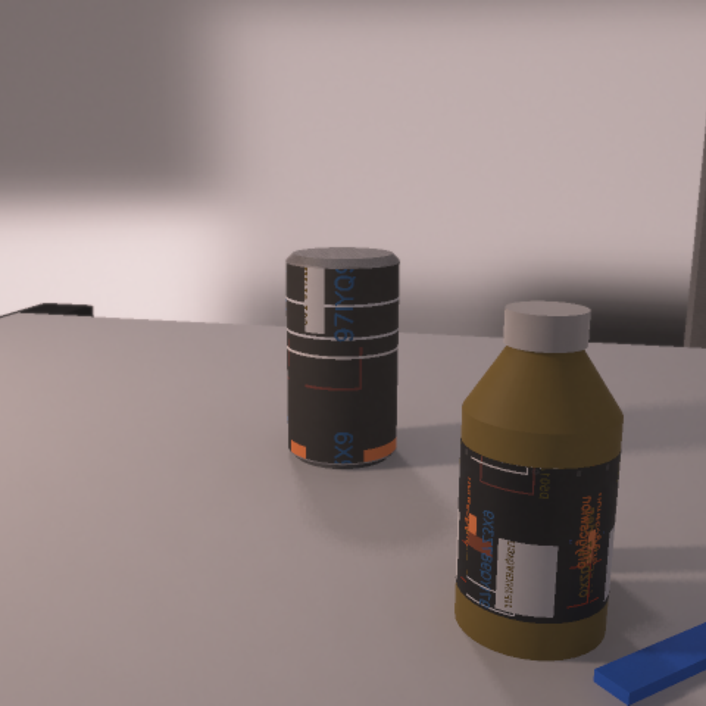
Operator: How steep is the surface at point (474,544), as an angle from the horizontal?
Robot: 90°
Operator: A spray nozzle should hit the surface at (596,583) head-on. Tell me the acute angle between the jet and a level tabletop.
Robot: 0°
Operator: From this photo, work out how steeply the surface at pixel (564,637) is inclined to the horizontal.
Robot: 90°
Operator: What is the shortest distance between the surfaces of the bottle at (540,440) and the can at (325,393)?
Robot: 14 centimetres
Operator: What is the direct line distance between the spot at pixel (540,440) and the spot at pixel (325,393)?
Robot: 20 centimetres
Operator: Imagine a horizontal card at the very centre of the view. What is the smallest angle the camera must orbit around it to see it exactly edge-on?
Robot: 13°
